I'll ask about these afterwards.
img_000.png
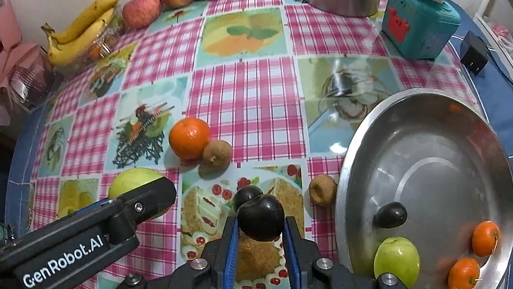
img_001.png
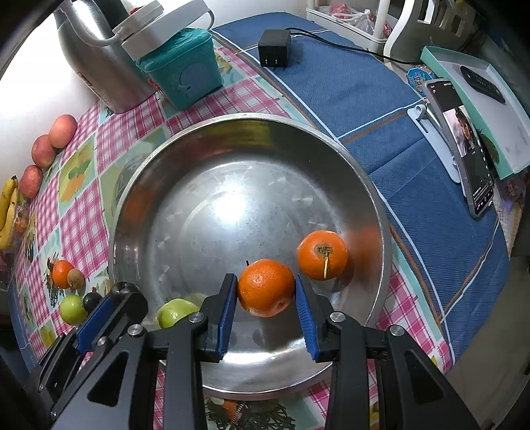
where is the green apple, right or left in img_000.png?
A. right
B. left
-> A
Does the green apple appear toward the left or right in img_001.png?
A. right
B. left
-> B
